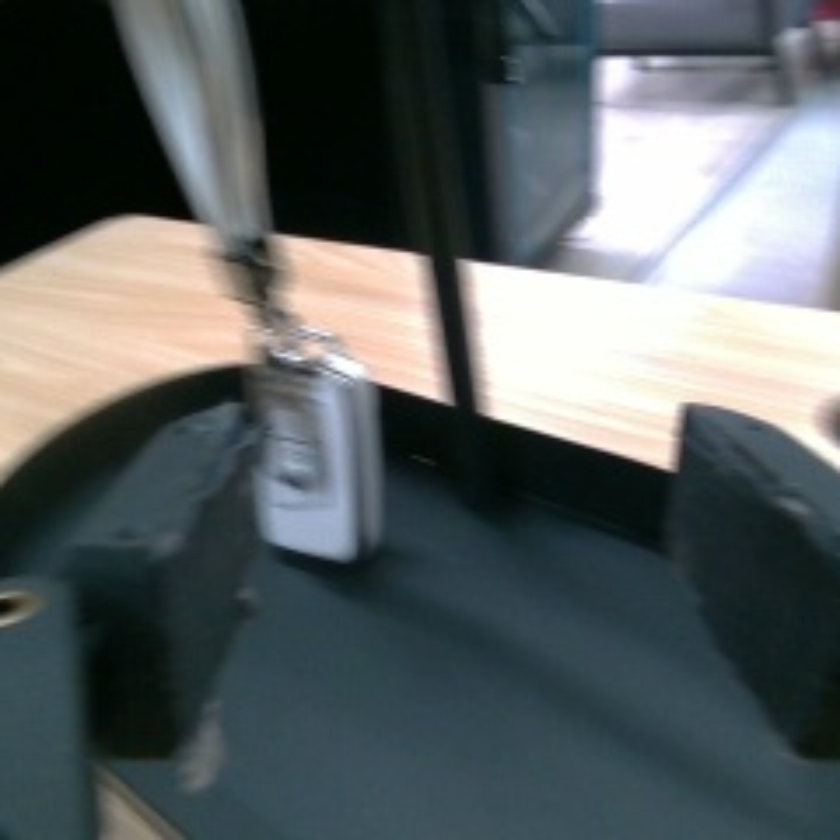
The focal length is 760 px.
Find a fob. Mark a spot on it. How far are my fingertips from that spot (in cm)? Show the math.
Where the fingertips would meet: pixel (460, 478), depth: about 11.2 cm
Fob: pixel (316, 481), depth: about 23.2 cm
Forward = object depth - fingertip depth = 23.2 - 11.2 = 12.0 cm
Right of the fingertips: about -3.4 cm
Down from the fingertips: about 1.0 cm
Straight-line distance = sqrt(forward^2 + right^2 + down^2) = sqrt(12.0^2 + (-3.4)^2 + 1.0^2) = 12.5 cm
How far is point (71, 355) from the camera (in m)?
0.420
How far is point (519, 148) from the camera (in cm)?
161.4
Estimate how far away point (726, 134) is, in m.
2.397
